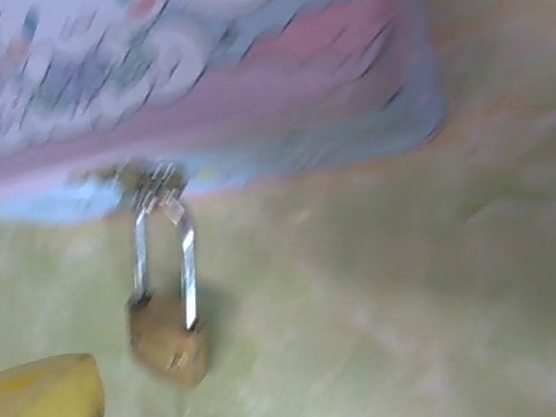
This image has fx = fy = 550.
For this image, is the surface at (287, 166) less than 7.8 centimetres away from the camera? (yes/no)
No.

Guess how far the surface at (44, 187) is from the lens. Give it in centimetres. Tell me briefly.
That's 15.9 centimetres.

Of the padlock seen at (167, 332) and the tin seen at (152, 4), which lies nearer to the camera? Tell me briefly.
The nearer one is the tin.

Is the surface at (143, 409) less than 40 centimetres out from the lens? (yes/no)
Yes.

